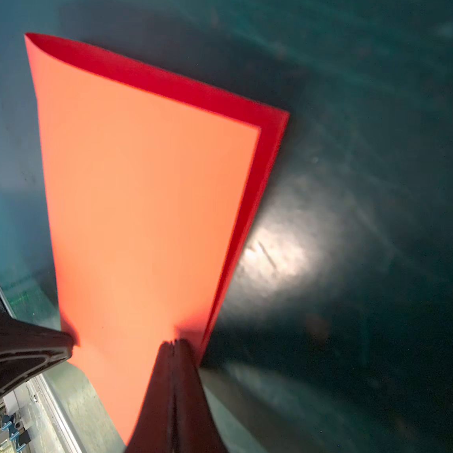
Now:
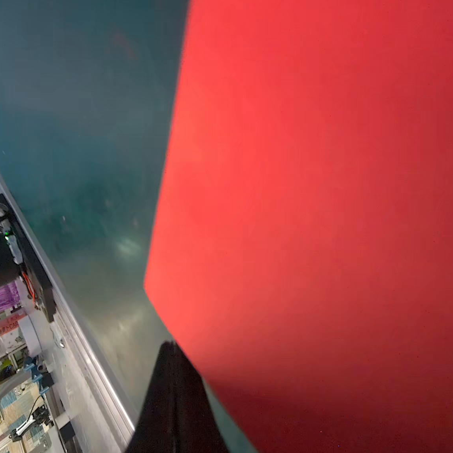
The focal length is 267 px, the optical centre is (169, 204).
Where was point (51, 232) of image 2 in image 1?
[26, 316]
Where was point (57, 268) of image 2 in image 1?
hidden
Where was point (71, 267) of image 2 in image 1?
hidden
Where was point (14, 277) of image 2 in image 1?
out of view
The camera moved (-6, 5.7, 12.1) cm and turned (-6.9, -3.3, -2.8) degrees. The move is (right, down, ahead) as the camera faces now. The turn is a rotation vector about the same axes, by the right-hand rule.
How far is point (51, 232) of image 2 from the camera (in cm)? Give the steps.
Match in image 1: (26, 316)
Lens distortion: small, but non-square pixels can throw off triangulation
Estimated depth ~ 22.4 cm
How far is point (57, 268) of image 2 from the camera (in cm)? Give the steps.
Match in image 1: hidden, so can't triangulate
Estimated depth ~ 24.3 cm
